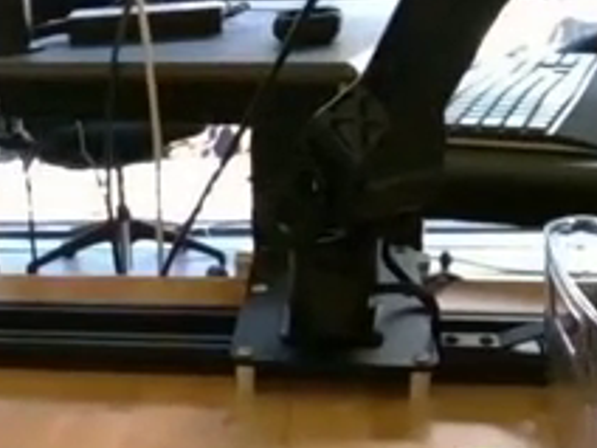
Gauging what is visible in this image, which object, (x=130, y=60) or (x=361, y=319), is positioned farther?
(x=130, y=60)

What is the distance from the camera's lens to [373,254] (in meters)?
0.59

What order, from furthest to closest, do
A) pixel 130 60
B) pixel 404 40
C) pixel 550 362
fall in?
pixel 130 60 > pixel 550 362 > pixel 404 40

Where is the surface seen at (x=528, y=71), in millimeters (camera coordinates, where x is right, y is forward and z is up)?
(253, 1136, 170)

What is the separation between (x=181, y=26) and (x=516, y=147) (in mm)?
414

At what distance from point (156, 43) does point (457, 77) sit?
549mm

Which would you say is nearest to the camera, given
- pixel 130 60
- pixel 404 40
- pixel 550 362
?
pixel 404 40

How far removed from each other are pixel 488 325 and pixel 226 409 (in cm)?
19.3

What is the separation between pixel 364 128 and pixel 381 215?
0.177 feet

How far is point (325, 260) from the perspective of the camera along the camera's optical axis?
58.6 cm

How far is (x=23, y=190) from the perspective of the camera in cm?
286.3

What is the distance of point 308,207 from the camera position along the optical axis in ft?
1.88

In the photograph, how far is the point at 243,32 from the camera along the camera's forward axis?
1072 mm

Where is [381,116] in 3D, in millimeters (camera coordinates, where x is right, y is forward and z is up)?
(43, 541, 59)

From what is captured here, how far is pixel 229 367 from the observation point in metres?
0.60

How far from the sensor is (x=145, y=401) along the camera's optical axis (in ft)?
1.84

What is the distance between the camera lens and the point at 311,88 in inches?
35.60

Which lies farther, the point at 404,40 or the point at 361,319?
the point at 361,319

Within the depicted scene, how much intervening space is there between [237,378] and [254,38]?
1.765ft

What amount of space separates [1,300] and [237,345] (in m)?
0.22

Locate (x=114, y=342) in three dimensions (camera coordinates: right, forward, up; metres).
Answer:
(-0.127, 0.612, -0.081)

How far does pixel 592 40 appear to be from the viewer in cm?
131.9
